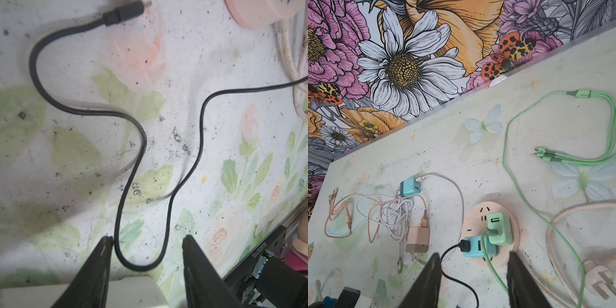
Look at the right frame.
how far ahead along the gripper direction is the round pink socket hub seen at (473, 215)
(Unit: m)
0.182 m
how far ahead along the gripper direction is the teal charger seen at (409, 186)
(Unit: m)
0.305 m
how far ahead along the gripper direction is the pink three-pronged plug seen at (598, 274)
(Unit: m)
0.078 m
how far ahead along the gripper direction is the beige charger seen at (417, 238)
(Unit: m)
0.191 m
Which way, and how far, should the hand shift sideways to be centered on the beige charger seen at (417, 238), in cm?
11.3 cm left
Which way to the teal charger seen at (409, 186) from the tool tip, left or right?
Left
